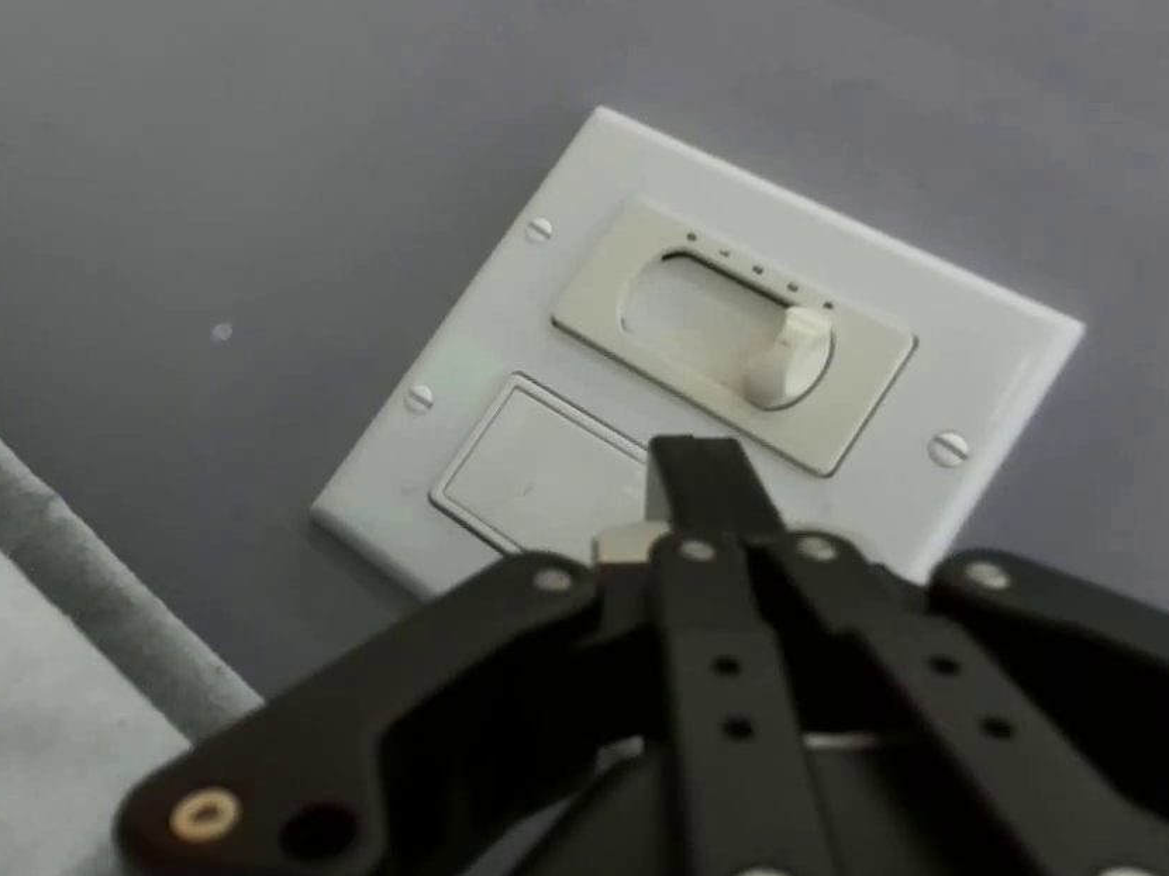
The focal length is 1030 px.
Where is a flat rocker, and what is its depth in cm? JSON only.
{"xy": [538, 475], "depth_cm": 20.7}
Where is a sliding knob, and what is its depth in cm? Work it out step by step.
Pixel: (789, 359)
Edge pixels: (757, 408), (823, 315)
Apparent size = sqrt((823 - 757)**2 + (408 - 315)**2) = 114 px
Actual size ~ 2.2 cm
Depth = focal length * actual size / apparent size = 1030 * 2.2 / 114 = 19.9 cm
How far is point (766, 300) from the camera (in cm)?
20.7
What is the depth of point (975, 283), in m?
0.197
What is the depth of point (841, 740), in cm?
9.6
